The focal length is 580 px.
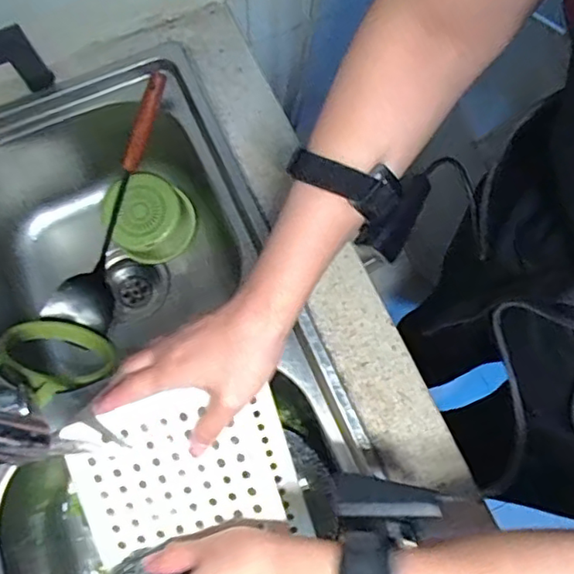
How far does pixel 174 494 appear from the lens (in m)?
0.463

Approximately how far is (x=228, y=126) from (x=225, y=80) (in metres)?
0.066

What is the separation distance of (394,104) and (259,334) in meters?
0.178

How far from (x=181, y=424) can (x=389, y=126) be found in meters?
0.270

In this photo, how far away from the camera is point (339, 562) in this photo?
1.199ft

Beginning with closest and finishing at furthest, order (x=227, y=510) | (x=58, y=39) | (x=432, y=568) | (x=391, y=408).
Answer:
1. (x=432, y=568)
2. (x=227, y=510)
3. (x=391, y=408)
4. (x=58, y=39)

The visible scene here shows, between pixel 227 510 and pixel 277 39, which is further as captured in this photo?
pixel 277 39

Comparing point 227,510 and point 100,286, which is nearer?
point 227,510

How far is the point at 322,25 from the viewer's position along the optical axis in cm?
84.4

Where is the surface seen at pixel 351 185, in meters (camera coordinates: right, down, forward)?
(0.044, -0.069, 0.391)

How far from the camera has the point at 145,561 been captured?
1.468 feet

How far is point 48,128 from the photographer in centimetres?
70.3

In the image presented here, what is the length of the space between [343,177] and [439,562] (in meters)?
0.244

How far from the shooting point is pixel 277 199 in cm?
65.6

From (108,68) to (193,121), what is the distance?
114 mm

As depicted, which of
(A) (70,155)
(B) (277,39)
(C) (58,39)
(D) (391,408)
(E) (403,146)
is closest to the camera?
(E) (403,146)

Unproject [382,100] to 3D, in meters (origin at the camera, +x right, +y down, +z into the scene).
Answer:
(0.062, -0.121, 0.376)

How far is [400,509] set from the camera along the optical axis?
1.264 feet

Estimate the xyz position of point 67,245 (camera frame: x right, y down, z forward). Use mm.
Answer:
(-320, -60, 848)

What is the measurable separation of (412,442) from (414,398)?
0.043 meters

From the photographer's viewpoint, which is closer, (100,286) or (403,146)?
(403,146)

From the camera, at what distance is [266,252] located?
410 millimetres

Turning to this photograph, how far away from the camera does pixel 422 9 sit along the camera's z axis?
348mm
